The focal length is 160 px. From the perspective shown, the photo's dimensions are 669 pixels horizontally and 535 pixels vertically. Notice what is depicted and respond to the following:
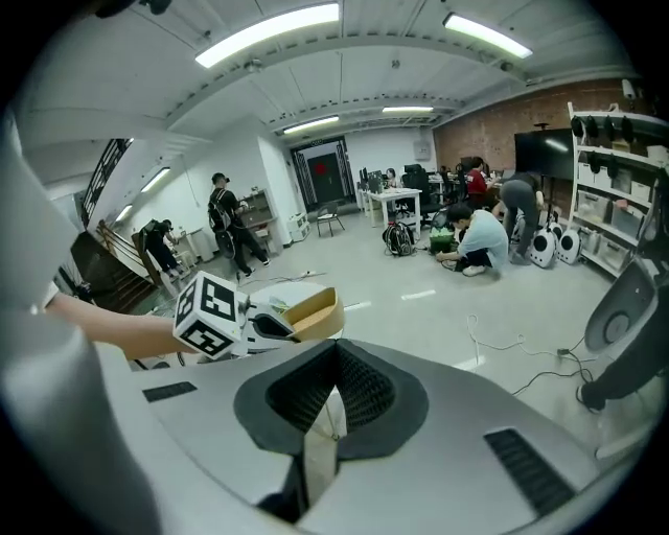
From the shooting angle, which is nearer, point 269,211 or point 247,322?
point 247,322

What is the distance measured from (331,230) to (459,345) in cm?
349.0

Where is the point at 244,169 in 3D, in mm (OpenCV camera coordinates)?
(-1901, -1931, 2735)

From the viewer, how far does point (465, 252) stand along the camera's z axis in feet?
4.341

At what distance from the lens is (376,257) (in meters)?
2.244

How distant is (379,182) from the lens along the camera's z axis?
2.262 meters

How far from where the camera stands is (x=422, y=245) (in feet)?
7.265

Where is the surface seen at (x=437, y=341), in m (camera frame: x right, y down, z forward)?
(0.745, 0.575, 0.971)

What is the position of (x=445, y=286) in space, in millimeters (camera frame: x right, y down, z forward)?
(1118, 245, 1408)

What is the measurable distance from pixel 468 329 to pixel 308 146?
6.057 meters

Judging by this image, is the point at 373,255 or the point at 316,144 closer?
the point at 373,255

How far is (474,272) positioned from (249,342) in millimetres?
1969

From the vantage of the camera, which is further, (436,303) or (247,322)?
(436,303)

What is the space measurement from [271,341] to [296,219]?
11.858 ft

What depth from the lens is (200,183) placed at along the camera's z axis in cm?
278.5

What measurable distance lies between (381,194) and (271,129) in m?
3.257

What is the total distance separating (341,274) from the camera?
2.066m

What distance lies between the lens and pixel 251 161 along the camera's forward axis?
2676 millimetres

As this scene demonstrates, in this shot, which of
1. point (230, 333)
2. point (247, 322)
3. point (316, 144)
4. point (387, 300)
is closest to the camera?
point (230, 333)

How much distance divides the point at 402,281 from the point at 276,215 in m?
2.765

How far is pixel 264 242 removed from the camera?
314.6cm

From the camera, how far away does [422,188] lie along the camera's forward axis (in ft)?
8.527

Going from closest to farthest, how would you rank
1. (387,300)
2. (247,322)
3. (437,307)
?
(247,322)
(437,307)
(387,300)
